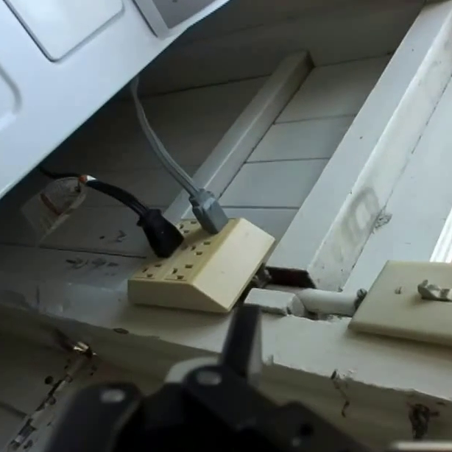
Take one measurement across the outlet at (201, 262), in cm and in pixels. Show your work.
Real size ≈ 8.8 cm
Edge pixels: (171, 307), (230, 219)
Size in pixels = √((230 − 171)² + (307 − 219)²) = 106 px
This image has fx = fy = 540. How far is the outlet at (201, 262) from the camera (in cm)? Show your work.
Depth = focal length × real size ÷ size in pixels = 540 × 8.8 ÷ 106 = 44.8 cm
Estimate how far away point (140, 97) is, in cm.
102.3
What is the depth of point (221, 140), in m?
0.698
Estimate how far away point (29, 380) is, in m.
0.587
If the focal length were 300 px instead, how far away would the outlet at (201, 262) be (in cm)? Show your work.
Depth = focal length × real size ÷ size in pixels = 300 × 8.8 ÷ 106 = 24.9 cm
